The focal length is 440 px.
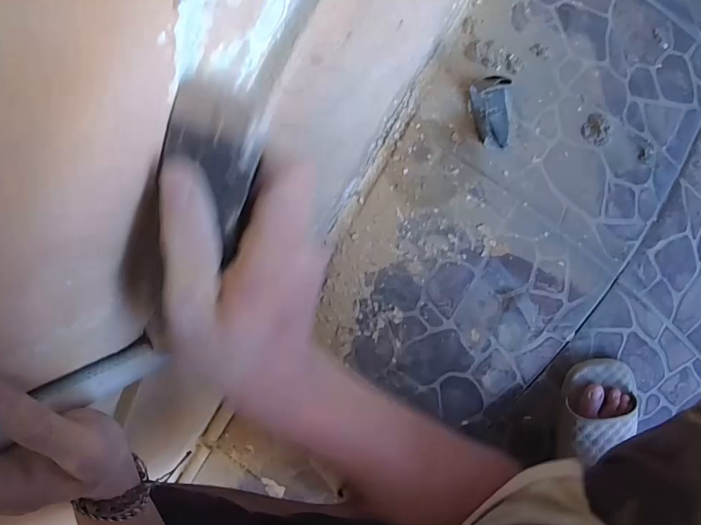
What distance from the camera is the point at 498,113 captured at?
438 mm

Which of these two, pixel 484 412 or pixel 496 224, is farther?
pixel 484 412

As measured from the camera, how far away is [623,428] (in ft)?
1.386

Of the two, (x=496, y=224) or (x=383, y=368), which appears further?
(x=383, y=368)

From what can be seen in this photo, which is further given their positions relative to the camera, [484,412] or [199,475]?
[199,475]

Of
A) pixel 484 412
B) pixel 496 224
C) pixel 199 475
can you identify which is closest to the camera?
pixel 496 224

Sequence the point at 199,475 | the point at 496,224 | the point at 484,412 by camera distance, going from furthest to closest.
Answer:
the point at 199,475 > the point at 484,412 > the point at 496,224

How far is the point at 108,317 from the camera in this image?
0.721 feet

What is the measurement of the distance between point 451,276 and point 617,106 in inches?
10.87

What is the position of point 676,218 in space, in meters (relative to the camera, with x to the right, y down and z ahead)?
(0.377, -0.043, 0.400)

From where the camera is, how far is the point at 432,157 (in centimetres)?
47.8

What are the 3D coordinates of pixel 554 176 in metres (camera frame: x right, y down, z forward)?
(0.225, -0.089, 0.438)

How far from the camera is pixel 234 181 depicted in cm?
16.4

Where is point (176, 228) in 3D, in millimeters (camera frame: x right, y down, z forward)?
(-70, -13, 168)

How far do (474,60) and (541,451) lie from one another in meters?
0.487

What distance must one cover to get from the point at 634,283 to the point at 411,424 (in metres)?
0.344

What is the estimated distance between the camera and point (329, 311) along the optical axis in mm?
560

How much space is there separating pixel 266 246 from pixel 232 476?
0.665 metres

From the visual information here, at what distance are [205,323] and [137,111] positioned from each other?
0.293 feet

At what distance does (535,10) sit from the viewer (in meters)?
0.402

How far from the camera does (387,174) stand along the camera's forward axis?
0.499m

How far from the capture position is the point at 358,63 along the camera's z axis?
0.302m

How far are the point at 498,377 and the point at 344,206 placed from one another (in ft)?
0.914
